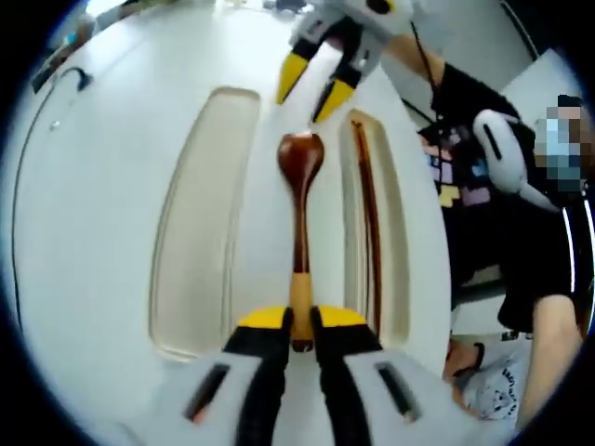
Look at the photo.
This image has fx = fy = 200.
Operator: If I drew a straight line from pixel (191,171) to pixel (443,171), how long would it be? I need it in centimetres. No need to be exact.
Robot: Approx. 37 centimetres
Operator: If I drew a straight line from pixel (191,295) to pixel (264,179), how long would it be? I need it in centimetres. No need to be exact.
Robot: Approx. 10 centimetres
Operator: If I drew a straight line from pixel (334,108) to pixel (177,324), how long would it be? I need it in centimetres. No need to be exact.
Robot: Approx. 21 centimetres
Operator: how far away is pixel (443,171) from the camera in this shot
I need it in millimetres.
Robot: Approx. 274 millimetres
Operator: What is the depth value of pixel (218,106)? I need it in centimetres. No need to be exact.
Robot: Approx. 15 centimetres
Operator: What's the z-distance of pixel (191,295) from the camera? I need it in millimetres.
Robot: Approx. 100 millimetres
